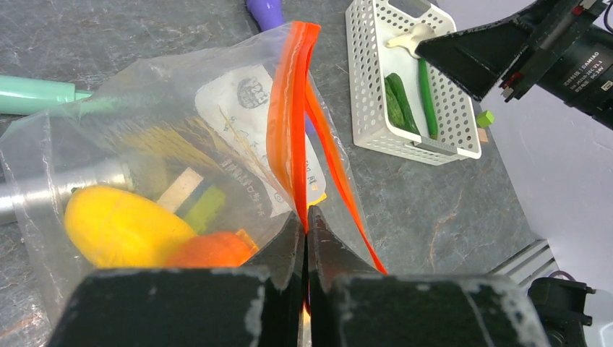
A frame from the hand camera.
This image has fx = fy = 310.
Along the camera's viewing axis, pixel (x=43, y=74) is 29.9 centimeters out.
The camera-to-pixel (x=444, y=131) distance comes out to 55.7 centimeters.
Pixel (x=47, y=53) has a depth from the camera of 30.6 centimeters.
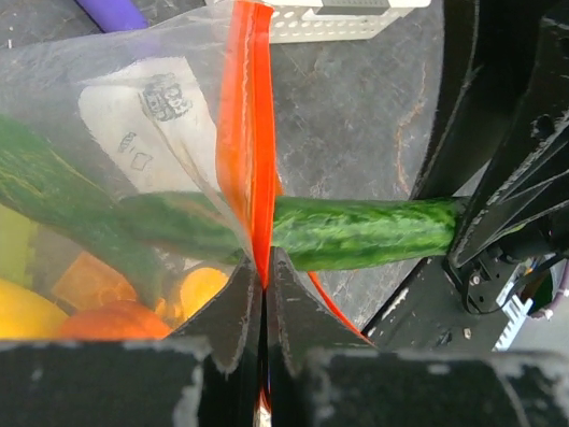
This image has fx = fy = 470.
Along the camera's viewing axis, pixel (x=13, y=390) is 3.1 centimeters out.
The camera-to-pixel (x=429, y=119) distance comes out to 52.7 centimeters.
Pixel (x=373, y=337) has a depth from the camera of 41.3 centimeters.
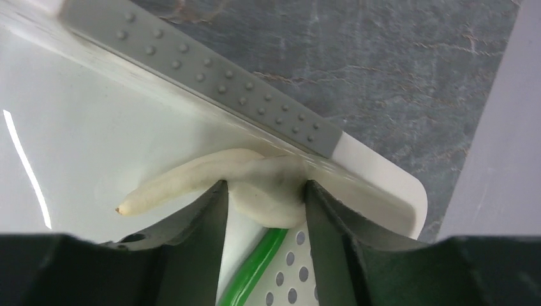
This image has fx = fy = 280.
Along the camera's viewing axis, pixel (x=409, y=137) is 22.4 centimeters out.
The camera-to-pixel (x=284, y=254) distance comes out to 17.3 centimeters.
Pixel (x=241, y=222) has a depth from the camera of 17.1 centimeters.
